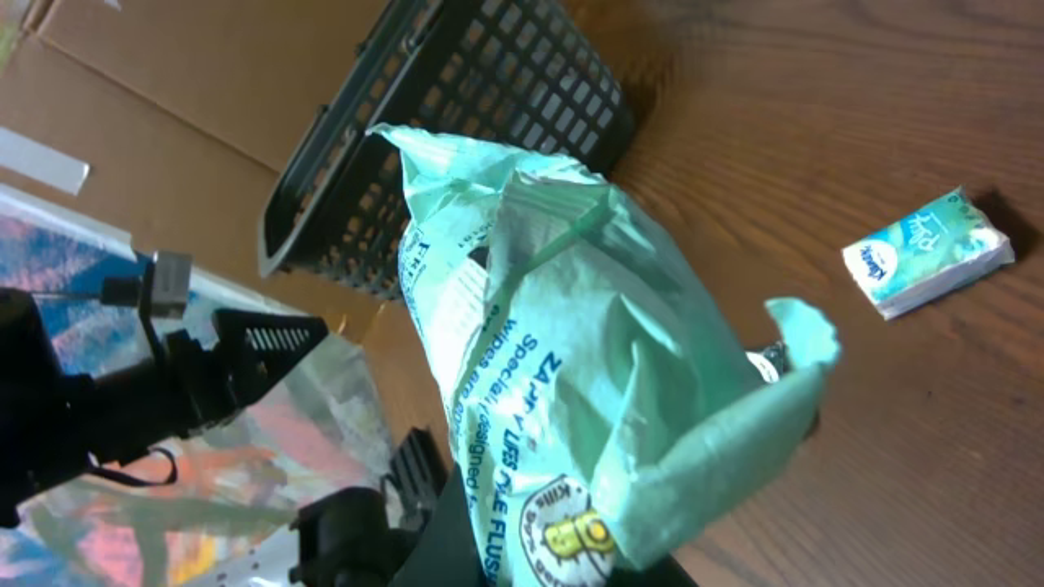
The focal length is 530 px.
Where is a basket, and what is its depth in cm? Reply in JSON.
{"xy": [477, 67], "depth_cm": 50.3}
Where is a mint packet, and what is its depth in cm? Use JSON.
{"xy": [589, 408], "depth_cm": 6.7}
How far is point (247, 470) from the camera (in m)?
1.030
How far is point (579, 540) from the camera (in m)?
0.061
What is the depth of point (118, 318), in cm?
83.6
